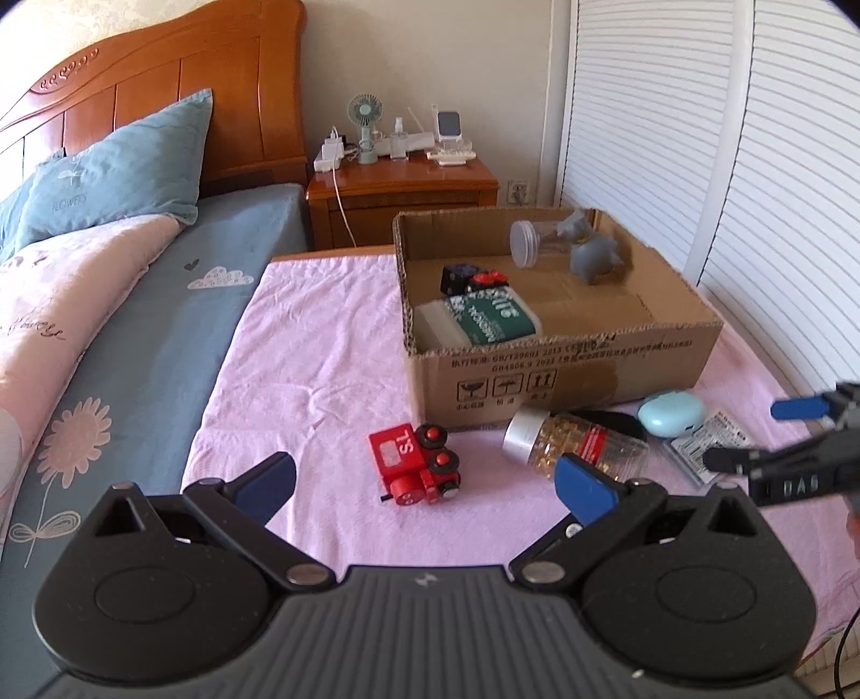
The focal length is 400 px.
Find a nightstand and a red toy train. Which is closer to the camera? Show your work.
Nightstand: at (386, 187), depth: about 87.7 cm
Red toy train: at (416, 466), depth: about 23.4 cm
Compare the depths: 23.4 < 87.7
Answer: red toy train
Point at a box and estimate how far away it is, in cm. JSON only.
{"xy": [631, 336], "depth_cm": 24.2}
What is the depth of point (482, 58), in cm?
97.7
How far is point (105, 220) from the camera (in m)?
0.688
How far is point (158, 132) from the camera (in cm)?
71.4
